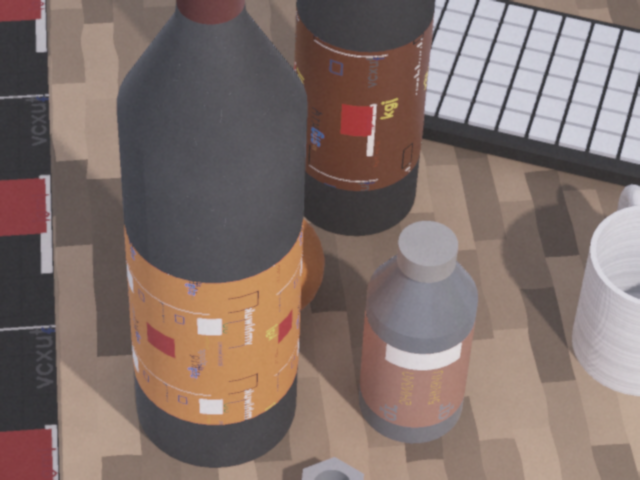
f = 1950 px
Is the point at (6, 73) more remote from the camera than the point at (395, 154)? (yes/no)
Yes
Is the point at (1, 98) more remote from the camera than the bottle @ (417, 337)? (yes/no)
Yes
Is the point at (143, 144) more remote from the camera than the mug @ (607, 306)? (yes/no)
No
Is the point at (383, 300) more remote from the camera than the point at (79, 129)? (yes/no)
No
